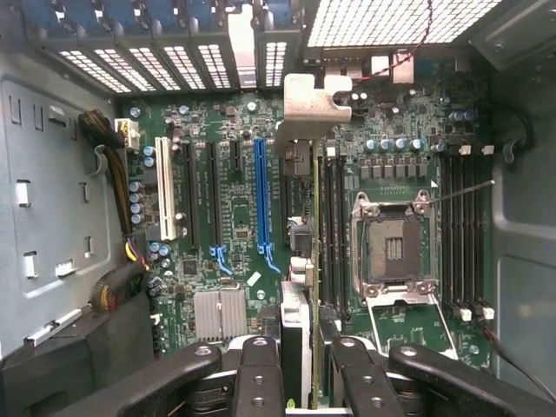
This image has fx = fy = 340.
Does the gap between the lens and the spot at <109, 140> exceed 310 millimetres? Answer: no
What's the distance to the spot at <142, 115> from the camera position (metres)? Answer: It's roughly 0.292 metres from the lens.
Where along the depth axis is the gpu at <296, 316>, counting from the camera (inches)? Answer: It's roughly 5.2 inches from the lens.
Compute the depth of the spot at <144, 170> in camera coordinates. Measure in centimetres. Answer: The camera is 29.1 centimetres from the spot at <144, 170>.
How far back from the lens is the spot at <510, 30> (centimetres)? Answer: Close to 21.9 centimetres.
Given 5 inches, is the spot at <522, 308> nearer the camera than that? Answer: no
